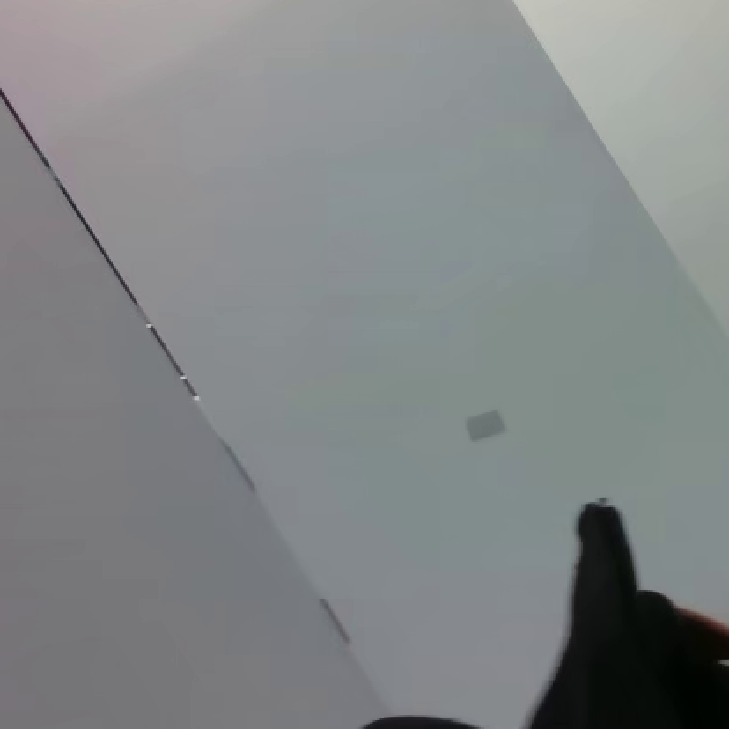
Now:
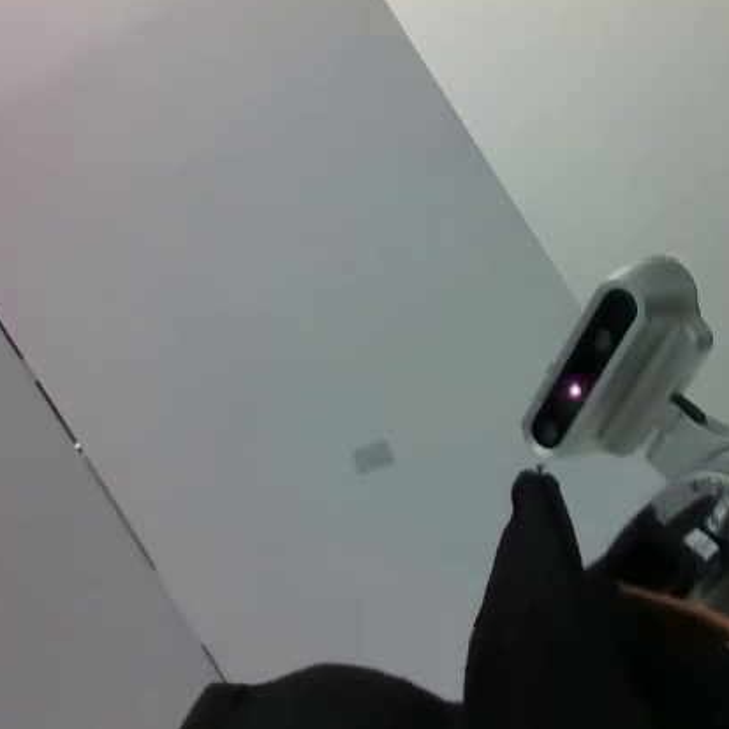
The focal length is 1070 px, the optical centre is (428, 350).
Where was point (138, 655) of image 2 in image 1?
[269, 611]
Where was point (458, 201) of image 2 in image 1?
[569, 177]
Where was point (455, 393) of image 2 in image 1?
[565, 365]
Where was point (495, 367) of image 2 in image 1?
[605, 339]
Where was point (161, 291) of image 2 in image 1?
[282, 267]
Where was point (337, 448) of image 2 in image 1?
[451, 417]
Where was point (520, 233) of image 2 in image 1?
[630, 208]
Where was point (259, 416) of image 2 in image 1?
[376, 386]
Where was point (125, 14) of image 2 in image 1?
out of view
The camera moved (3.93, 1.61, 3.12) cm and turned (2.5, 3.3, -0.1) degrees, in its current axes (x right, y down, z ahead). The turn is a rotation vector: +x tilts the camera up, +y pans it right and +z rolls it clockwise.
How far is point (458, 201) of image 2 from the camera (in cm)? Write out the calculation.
In image 1: (569, 177)
Lens distortion: small
Corrected for the turn = (569, 177) rotated by (-2.5, -3.3, 0.1) degrees = (506, 226)
Disparity in x = 506 - 458 = 48 px
Pixels from centre = 506 - 428 = 78 px
Depth = (focal length * move right - pixels from centre * move ahead) / disparity = (1070 * 3.93 - 78 * 3.12) / 48 = (4205.1 - 243.36) / 48 = 3961.74 / 48 = 82.5 cm
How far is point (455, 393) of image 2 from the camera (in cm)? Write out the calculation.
In image 1: (565, 365)
Lens distortion: small
Corrected for the turn = (565, 365) rotated by (-2.5, -3.3, 0.1) degrees = (503, 412)
Disparity in x = 503 - 455 = 48 px
Pixels from centre = 503 - 428 = 75 px
Depth = (focal length * move right - pixels from centre * move ahead) / disparity = (1070 * 3.93 - 75 * 3.12) / 48 = (4205.1 - 234) / 48 = 3971.1 / 48 = 82.7 cm
